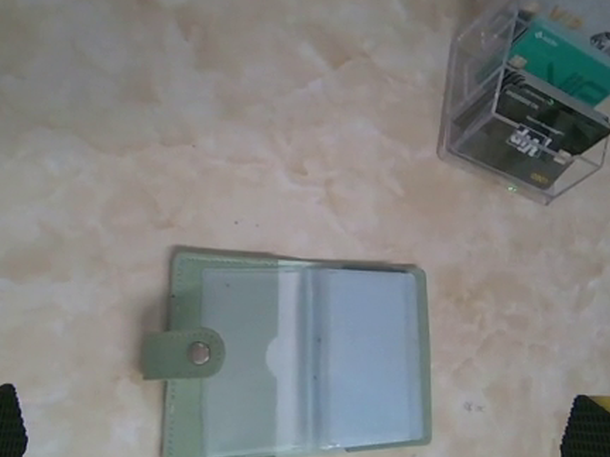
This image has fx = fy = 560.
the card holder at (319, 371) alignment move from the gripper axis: 1.4 centimeters to the right; 13.7 centimeters down
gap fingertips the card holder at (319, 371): 21.6 centimeters
